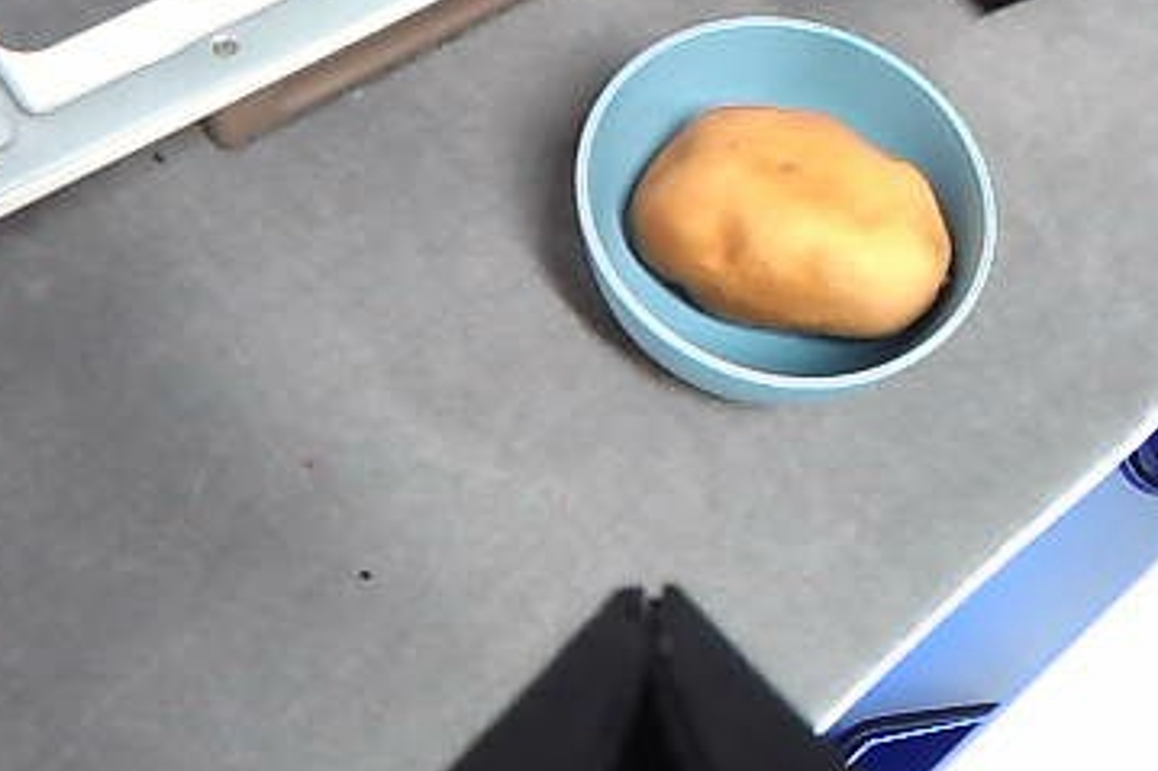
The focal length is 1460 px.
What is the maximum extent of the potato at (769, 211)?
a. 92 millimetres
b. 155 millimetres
a

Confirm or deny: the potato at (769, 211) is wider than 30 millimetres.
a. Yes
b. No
a

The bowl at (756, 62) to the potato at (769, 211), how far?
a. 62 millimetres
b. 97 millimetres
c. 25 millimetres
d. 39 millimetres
a

